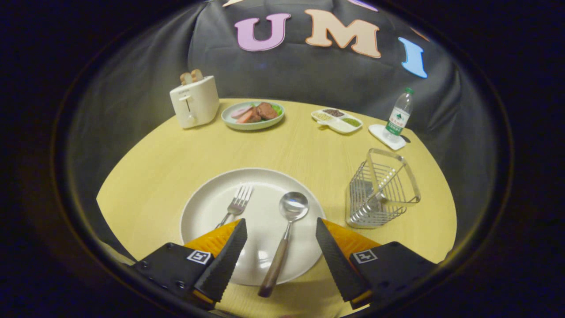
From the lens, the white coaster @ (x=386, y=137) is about 401 mm away.
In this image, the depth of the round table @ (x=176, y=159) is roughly 304 mm.
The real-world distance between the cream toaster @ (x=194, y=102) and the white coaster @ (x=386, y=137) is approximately 641 mm.
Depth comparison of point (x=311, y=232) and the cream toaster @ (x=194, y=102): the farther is the cream toaster @ (x=194, y=102).
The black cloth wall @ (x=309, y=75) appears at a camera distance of 555 mm.
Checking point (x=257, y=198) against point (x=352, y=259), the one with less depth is point (x=352, y=259).
